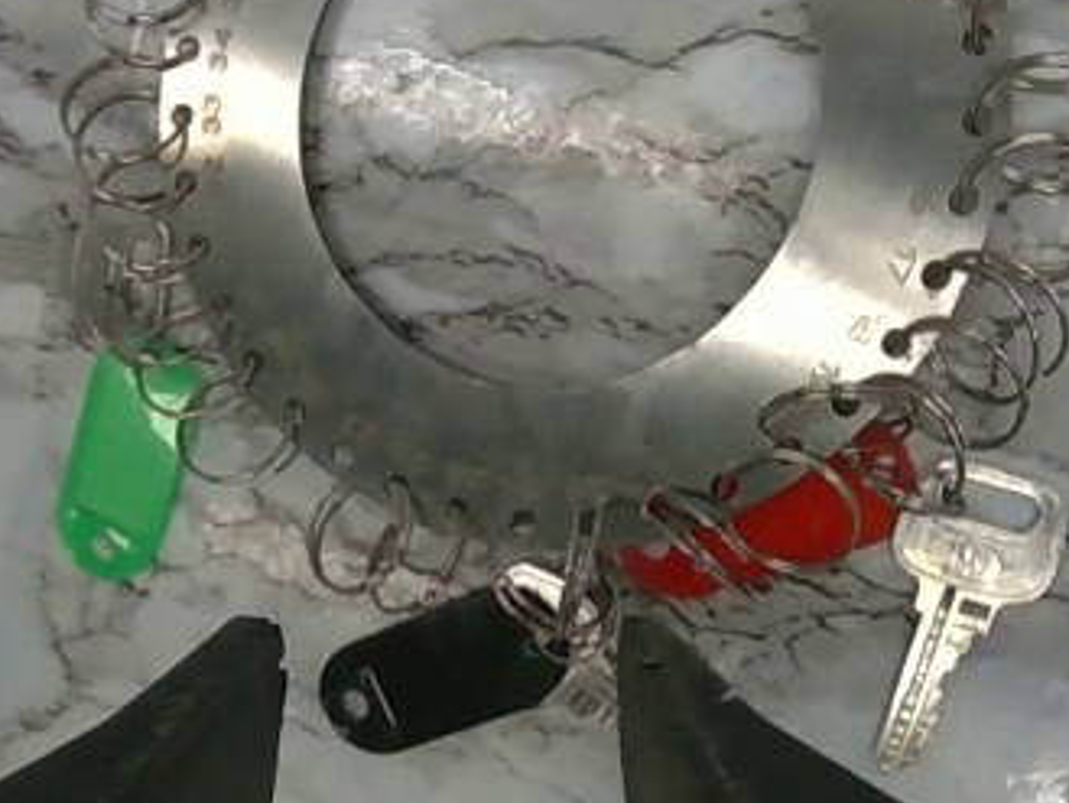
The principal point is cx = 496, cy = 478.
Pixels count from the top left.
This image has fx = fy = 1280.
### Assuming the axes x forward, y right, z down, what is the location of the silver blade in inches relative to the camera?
[7.9, 2.7, 0.8]

